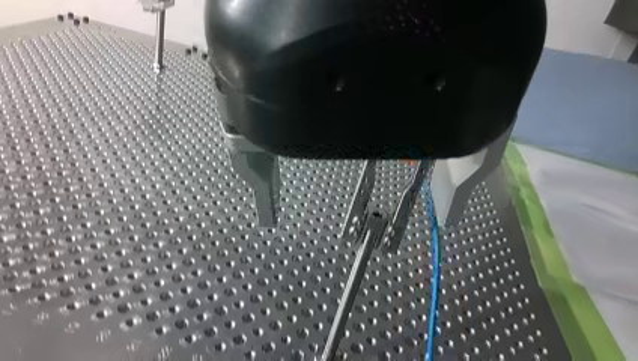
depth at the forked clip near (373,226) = 9.6 inches.
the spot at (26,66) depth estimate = 24.0 inches.
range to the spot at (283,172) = 20.6 inches.
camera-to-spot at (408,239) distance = 18.3 inches.
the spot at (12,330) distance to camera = 10.8 inches.
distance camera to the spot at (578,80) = 43.1 inches.
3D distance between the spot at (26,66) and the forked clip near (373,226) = 23.2 inches.
